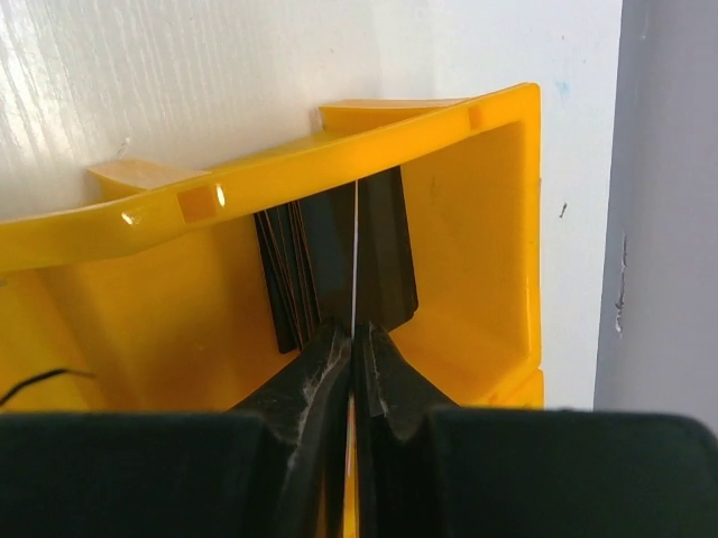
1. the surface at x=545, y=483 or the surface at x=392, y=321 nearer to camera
the surface at x=545, y=483
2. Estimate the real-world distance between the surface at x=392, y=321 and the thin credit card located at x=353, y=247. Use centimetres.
about 4.8 cm
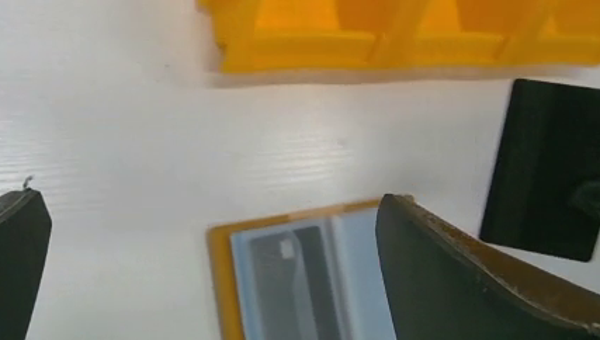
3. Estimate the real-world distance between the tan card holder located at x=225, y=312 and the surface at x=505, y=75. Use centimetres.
about 31.3 cm
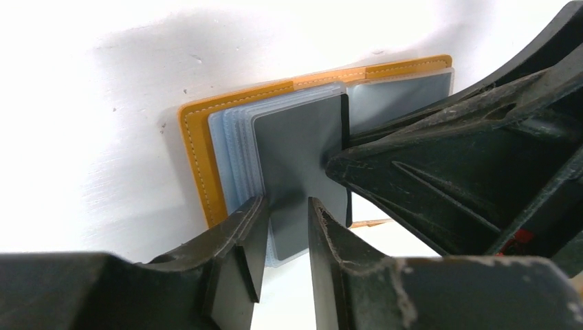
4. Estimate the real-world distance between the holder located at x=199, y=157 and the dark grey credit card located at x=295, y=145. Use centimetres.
about 4.7 cm
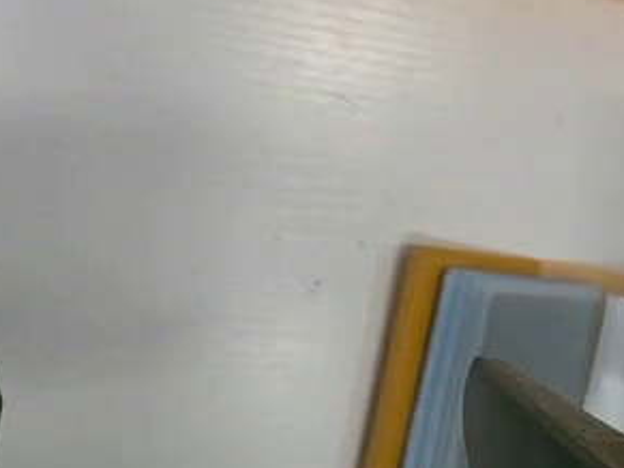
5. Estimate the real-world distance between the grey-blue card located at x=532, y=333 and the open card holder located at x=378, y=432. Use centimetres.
about 5.8 cm
